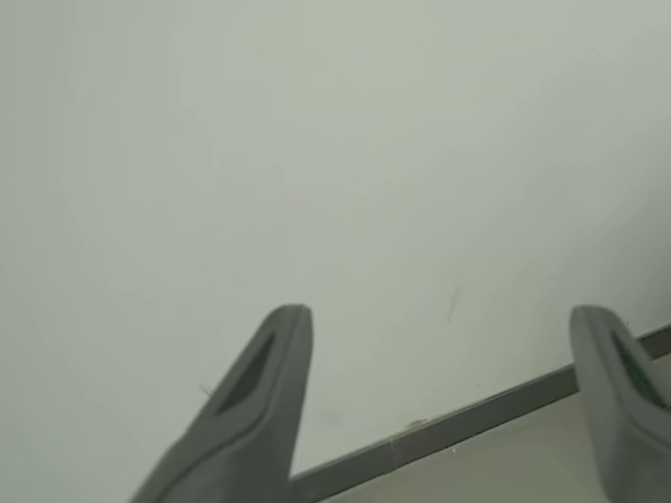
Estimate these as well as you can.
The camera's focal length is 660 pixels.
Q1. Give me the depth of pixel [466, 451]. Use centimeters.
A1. 77.3 centimeters

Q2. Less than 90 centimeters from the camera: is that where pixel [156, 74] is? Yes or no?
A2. Yes

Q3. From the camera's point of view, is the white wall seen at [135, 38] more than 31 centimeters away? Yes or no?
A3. Yes

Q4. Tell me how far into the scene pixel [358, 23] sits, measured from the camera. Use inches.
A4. 22.7 inches

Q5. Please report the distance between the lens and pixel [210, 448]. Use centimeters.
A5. 8.3 centimeters

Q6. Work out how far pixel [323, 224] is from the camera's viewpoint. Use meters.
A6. 0.643 meters

